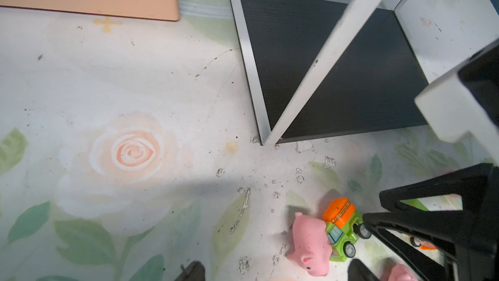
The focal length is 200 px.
Query: Need depth of the pig located at [313, 249] from the camera.
Result: 16.2cm
Query: Please report the distance between the lens and the dark bottom board.
Result: 25.3cm
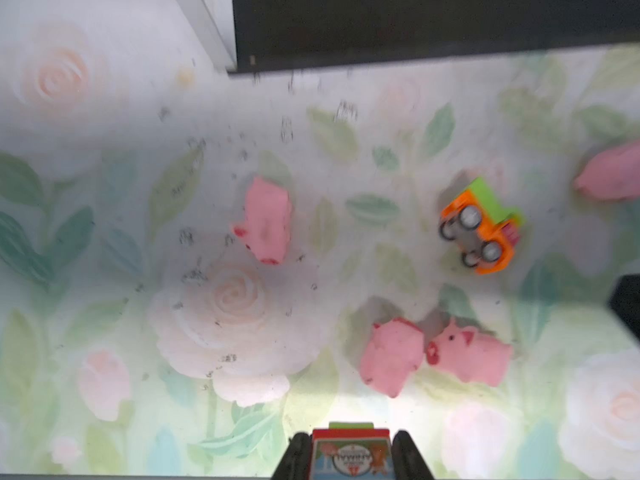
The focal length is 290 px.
Query: Need depth of the small toy truck located at [478, 224] from the camera.
Result: 15.9cm
Query: Please report the distance between the lens and the pink pig located at [262, 231].
Result: 15.6cm
